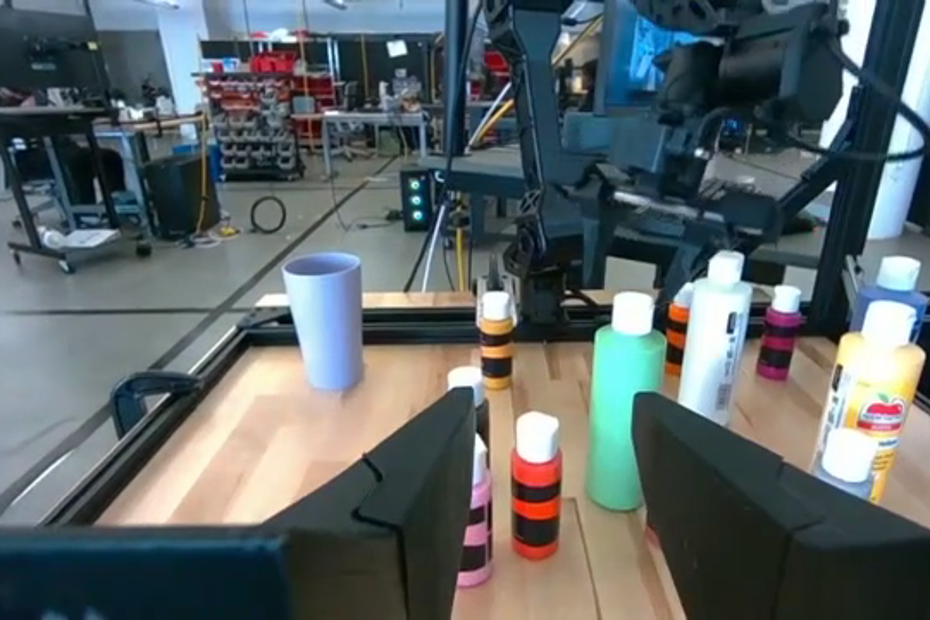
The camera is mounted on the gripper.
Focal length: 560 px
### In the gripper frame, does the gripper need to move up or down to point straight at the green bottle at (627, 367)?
down

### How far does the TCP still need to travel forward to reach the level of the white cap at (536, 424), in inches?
about 8.3 in

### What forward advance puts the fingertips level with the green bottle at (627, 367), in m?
about 0.252 m

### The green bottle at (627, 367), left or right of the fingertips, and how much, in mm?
74 mm to the right

